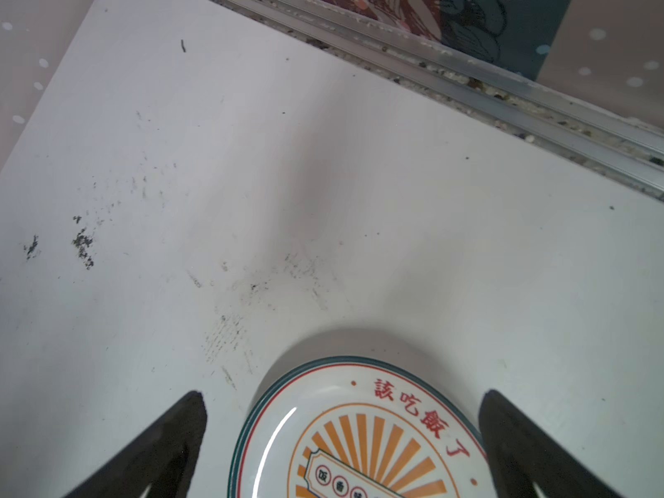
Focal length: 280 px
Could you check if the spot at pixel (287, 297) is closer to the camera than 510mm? yes
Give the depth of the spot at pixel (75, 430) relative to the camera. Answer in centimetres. approx. 27.9cm
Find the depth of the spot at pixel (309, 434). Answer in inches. approx. 7.6in
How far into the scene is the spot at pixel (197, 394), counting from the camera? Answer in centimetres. approx. 9.3cm
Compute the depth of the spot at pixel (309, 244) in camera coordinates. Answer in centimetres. approx. 21.8cm
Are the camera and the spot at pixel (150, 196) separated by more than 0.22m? yes
